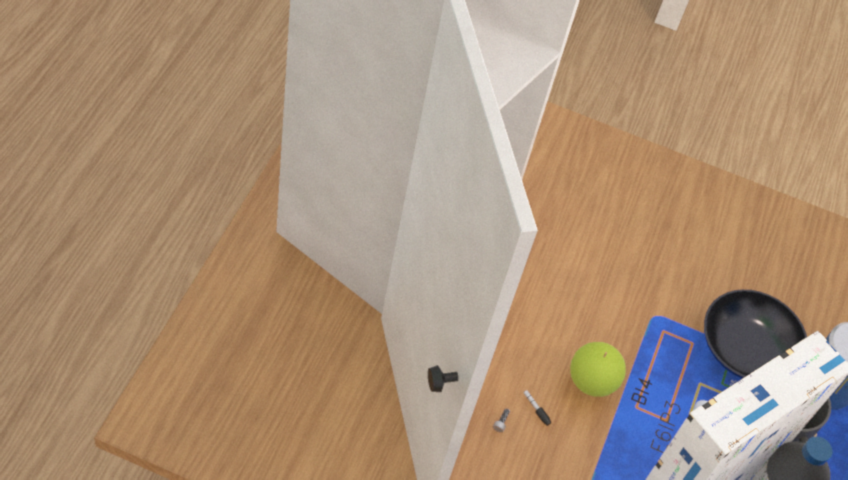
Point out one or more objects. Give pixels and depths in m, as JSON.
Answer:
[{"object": "bowl", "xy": [750, 330], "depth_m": 1.700}]

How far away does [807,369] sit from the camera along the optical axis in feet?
4.404

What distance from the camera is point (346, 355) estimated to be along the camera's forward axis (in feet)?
5.256

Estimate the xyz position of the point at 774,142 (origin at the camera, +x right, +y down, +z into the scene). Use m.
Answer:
(0.824, -0.229, 2.950)

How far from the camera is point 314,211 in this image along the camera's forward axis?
1.593 m

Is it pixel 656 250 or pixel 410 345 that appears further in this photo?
pixel 656 250

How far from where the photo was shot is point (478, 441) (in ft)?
5.109

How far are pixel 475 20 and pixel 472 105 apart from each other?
1.530ft

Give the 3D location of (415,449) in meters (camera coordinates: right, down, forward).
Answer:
(-0.010, 0.252, 1.505)

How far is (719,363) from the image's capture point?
5.376 feet

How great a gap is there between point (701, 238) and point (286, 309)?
0.602 metres

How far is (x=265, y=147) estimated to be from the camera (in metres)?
2.744

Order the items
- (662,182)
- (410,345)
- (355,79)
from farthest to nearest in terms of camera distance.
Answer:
1. (662,182)
2. (410,345)
3. (355,79)

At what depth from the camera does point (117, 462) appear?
7.500 ft

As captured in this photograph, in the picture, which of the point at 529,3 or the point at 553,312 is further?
the point at 553,312

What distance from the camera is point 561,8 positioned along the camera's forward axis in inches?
58.67

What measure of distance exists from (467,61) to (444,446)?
45.1 cm

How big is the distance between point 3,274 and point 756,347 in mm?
1506
